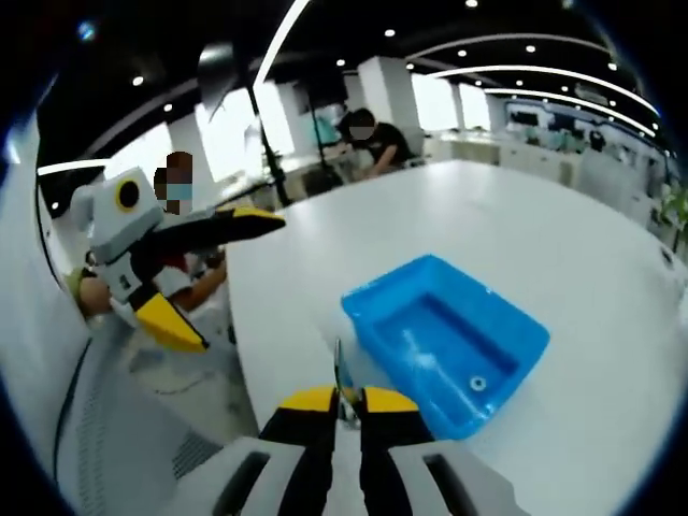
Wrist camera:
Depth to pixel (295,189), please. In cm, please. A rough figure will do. Pixel (295,189) sits about 259 cm away.
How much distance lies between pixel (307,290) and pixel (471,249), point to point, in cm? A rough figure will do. The distance is about 27 cm.
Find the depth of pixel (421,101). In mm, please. 3296 mm, roughly.
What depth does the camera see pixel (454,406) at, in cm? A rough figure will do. That's 15 cm.
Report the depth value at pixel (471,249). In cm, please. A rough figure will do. Estimated at 33 cm.
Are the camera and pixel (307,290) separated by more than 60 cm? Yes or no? no
